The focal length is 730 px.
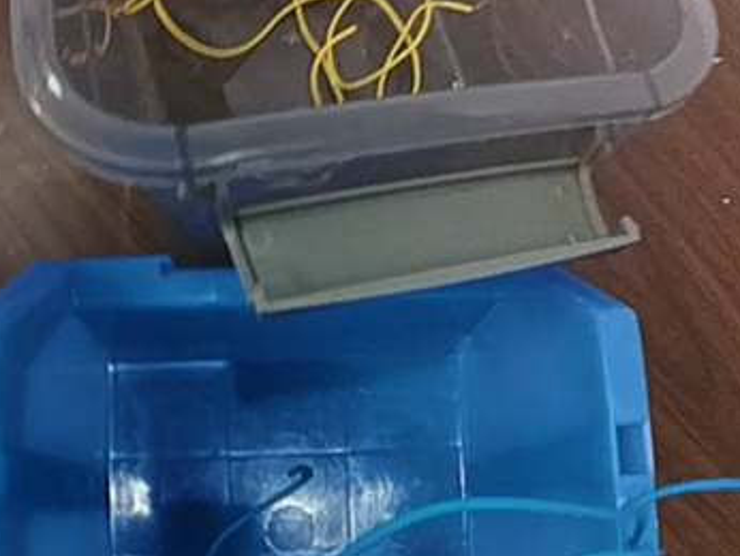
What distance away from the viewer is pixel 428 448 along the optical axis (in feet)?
0.82

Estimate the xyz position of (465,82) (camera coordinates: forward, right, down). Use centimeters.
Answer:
(29.5, 4.0, -8.1)

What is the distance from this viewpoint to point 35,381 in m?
0.16

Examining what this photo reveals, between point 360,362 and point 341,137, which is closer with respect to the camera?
point 341,137

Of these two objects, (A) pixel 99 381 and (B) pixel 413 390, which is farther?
(B) pixel 413 390

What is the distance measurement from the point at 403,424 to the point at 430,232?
0.337 ft

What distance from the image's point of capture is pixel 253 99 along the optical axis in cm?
28.3

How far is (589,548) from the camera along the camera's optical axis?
0.16m

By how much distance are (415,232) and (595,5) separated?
97 mm

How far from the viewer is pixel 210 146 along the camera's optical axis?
135mm

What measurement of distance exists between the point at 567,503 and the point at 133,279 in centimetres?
13.3

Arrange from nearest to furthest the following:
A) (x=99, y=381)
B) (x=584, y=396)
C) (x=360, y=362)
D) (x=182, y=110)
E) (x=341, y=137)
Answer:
1. (x=341, y=137)
2. (x=584, y=396)
3. (x=99, y=381)
4. (x=360, y=362)
5. (x=182, y=110)

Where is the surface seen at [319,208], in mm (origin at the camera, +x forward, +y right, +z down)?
(168, -12, -16)

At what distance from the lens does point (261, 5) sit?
0.978ft

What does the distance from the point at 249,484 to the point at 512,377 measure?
97 millimetres

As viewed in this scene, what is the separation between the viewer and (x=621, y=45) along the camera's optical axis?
0.630 ft

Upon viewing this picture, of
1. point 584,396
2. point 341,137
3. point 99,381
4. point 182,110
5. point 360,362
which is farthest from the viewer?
point 182,110

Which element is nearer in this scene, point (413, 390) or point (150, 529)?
point (150, 529)

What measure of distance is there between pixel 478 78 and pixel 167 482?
7.69 inches

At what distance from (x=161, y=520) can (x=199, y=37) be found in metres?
0.19

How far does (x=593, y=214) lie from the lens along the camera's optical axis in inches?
7.06

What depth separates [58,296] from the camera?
0.18 metres

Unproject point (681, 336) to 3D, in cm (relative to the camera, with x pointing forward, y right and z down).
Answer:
(28.5, 13.0, 2.2)
